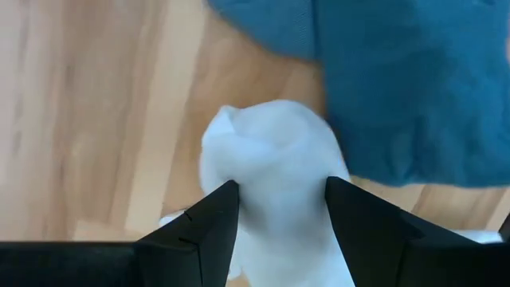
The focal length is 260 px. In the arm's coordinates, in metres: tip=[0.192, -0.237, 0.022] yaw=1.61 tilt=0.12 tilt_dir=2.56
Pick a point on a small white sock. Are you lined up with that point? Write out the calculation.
Small white sock: at (274, 159)
Going straight down, the gripper lands at: (280, 191)
Error right in the picture ~ -0.003 m
Error up in the picture ~ 0.016 m
Picture right, in the arm's axes = (cos(yaw), sin(yaw)) = (cos(1.61), sin(1.61)) = (-0.039, 0.999)
Picture up, in the arm's axes = (-sin(yaw), cos(yaw)) = (-0.999, -0.039)
Move = error right * picture right + error up * picture up = -0.003 * (-0.039, 0.999) + 0.016 * (-0.999, -0.039) = (-0.016, -0.004) m
Goal = tip + move = (0.192, -0.237) + (-0.016, -0.004) = (0.176, -0.241) m
Length of the move = sqrt((-0.016)**2 + (-0.004)**2) = 0.016 m
Lined up (within 0.02 m)? 0.016 < 0.02, so yes
